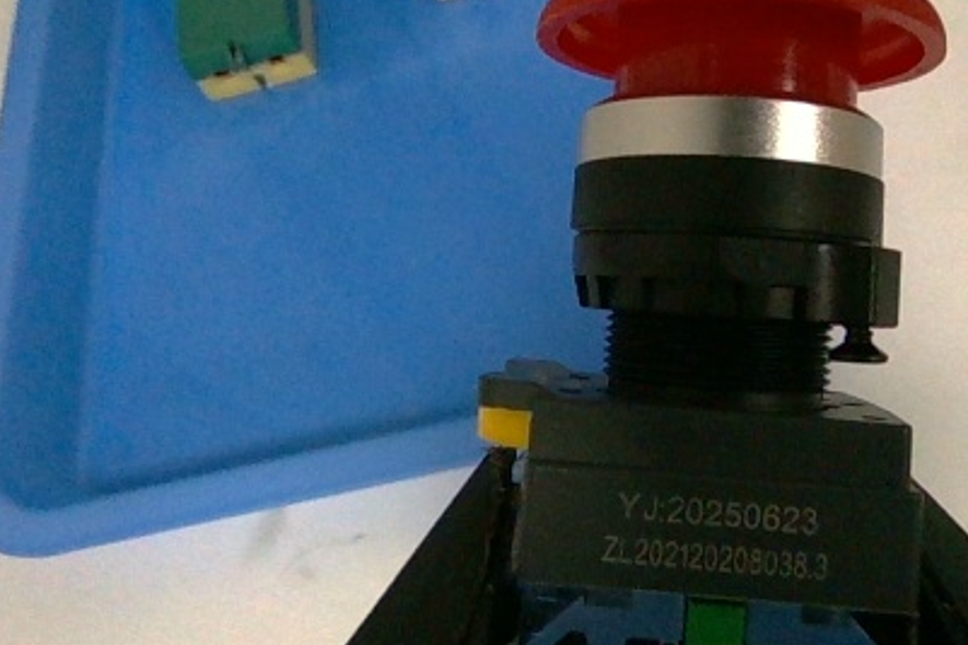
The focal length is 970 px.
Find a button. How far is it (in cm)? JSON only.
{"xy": [739, 47], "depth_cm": 7.9}
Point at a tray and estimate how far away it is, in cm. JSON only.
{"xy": [133, 385], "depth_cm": 33.0}
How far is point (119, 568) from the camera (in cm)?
30.1
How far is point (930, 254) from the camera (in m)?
0.313
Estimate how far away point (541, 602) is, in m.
0.077
